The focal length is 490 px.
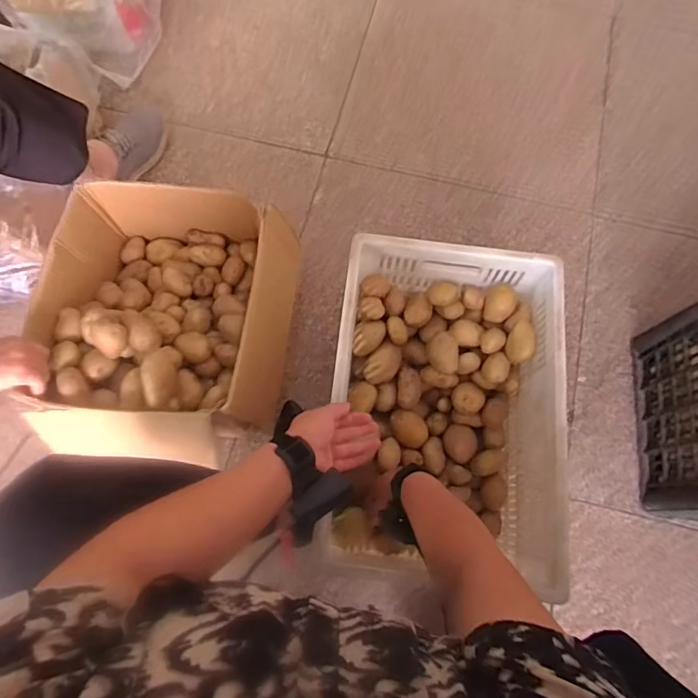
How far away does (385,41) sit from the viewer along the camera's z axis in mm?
1253

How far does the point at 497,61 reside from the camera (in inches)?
49.30

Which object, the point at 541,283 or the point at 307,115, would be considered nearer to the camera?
the point at 541,283

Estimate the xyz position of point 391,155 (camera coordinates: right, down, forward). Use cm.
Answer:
(9.9, -45.0, 113.8)

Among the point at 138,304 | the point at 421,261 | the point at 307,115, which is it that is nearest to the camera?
the point at 421,261

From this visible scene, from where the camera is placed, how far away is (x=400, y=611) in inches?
33.07

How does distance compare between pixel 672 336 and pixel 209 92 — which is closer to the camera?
pixel 672 336

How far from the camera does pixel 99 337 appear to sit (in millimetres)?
764

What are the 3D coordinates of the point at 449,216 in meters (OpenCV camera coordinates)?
(0.224, -0.295, 1.086)

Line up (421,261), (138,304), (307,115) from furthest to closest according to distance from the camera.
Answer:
(307,115), (138,304), (421,261)

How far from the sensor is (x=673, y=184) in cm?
116.0

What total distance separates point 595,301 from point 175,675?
1039 millimetres

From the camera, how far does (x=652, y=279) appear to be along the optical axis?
106.8 cm

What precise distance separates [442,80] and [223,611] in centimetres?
127.4

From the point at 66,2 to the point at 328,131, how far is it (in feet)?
2.06

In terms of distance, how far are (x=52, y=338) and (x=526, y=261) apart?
0.77 metres

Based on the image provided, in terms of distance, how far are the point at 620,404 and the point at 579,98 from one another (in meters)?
0.76

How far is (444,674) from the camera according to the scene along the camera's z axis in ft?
1.02

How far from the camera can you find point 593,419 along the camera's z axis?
0.96m

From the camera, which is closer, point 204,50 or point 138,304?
point 138,304

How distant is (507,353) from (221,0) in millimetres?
1225

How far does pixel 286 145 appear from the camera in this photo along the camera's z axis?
45.17 inches

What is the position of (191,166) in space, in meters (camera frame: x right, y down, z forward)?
(-0.362, -0.422, 1.140)
